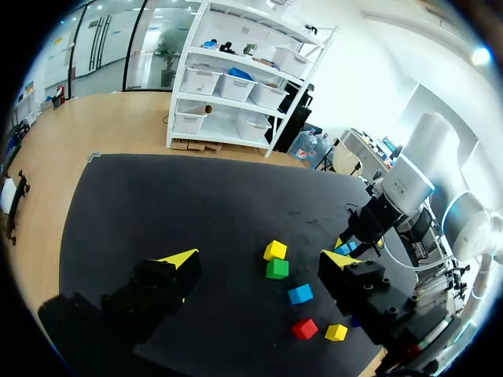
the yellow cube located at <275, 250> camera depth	28.7cm
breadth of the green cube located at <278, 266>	3.8cm
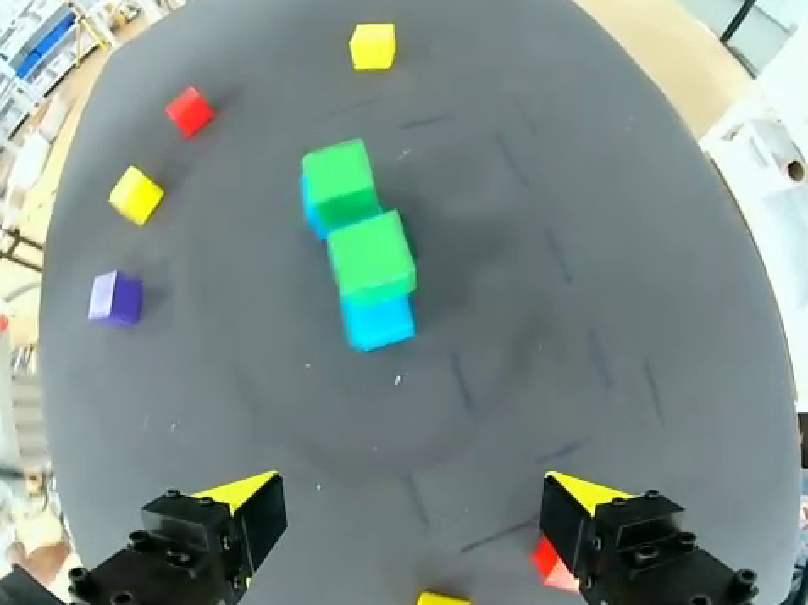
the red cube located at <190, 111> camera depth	19.9cm
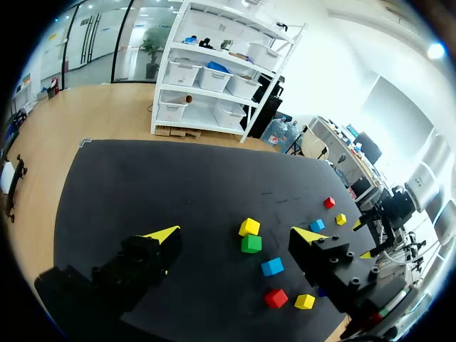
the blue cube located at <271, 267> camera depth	24.1cm
